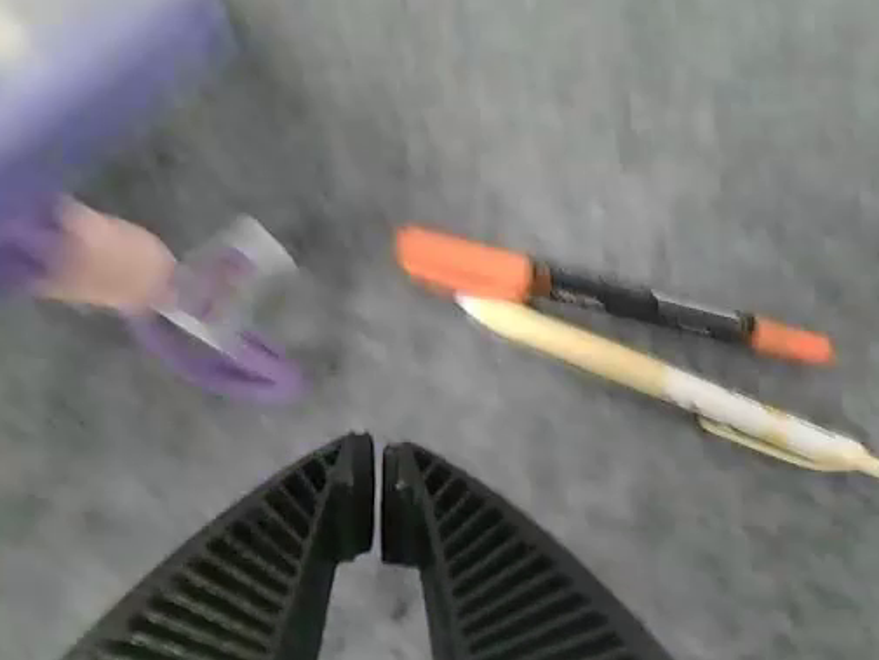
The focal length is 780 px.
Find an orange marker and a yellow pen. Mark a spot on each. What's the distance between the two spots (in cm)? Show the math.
Orange marker: pixel (446, 262), depth ≈ 23.9 cm
Yellow pen: pixel (731, 417), depth ≈ 24.1 cm
Gap in the image plane ≈ 9.9 cm
Depth gap = 24.1 - 23.9 = 0.2 cm
Distance = √(gap in the image plane² + depth gap²) = √(9.9² + 0.2²) = 9.9 cm
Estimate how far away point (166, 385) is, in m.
0.234
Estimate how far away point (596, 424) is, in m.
0.246
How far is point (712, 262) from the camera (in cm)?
25.5
